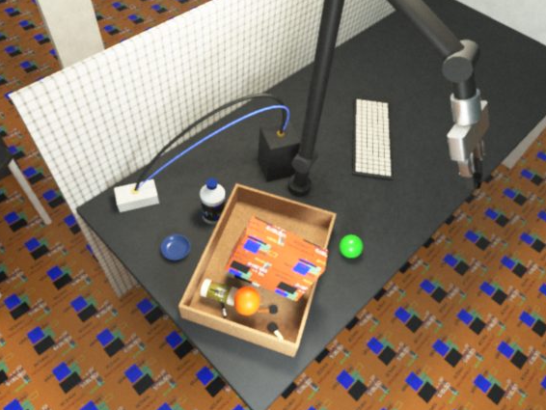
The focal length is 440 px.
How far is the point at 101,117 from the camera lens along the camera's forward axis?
1128mm

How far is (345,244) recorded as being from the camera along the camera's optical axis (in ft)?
3.957

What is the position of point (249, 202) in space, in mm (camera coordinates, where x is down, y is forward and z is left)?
(-8, 1312, 71)

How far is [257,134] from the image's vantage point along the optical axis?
1.493m

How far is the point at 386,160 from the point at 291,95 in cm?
43.1

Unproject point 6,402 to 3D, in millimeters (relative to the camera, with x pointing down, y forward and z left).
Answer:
(709, 1526, 955)

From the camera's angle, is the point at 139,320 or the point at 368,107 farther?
the point at 139,320

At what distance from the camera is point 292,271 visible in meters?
1.031

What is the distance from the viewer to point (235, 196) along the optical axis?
1284 millimetres

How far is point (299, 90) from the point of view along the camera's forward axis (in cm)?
163.9

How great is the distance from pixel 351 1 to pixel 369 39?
0.741 feet

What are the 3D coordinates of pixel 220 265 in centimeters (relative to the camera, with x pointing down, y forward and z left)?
(16.7, 119.5, 14.5)

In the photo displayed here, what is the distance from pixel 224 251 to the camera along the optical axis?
1222mm

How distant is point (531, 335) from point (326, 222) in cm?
118.4

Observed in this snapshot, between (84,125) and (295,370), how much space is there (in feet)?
2.650

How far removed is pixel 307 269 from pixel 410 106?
2.980 ft

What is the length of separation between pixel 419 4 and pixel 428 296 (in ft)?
4.594

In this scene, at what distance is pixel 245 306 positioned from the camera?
1.031m

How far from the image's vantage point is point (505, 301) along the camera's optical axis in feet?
6.298
